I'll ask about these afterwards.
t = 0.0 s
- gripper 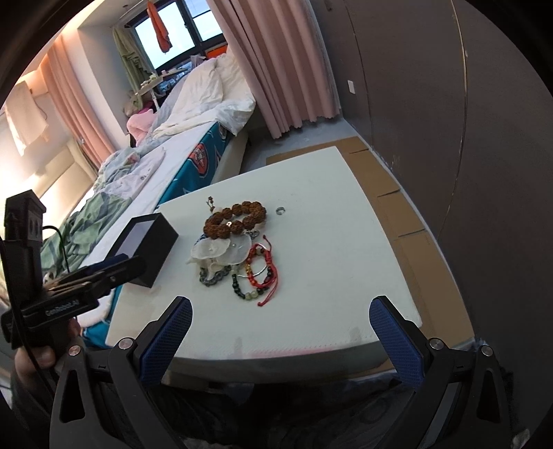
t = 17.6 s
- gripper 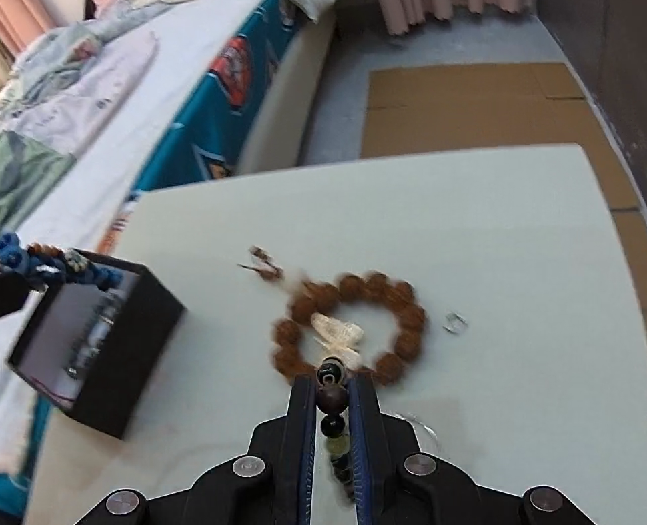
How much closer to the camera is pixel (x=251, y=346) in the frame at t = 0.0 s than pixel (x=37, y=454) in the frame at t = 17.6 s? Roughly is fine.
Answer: 3in
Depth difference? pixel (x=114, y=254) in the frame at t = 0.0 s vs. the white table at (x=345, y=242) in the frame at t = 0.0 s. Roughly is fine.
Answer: 3in
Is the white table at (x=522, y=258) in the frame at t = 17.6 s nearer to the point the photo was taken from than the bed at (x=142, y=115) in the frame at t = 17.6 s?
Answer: yes
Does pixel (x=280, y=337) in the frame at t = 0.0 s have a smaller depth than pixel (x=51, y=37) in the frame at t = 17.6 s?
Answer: yes
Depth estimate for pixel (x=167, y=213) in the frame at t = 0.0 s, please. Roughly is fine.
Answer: 17in
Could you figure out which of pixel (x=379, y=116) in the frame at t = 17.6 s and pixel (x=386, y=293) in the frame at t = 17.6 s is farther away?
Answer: pixel (x=379, y=116) in the frame at t = 17.6 s
